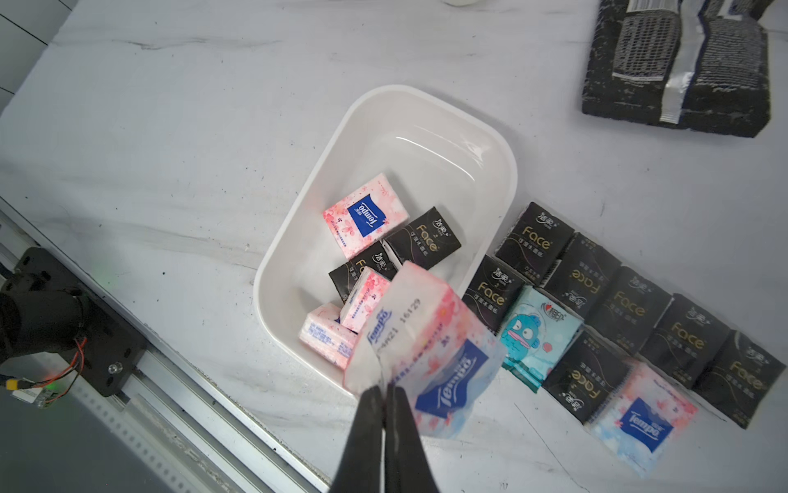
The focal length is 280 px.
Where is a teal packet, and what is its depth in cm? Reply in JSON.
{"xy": [537, 327], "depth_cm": 24.8}
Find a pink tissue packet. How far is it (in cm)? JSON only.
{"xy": [425, 346], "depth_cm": 9.8}
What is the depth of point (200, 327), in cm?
31.2
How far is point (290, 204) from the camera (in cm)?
31.8
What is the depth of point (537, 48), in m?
0.310
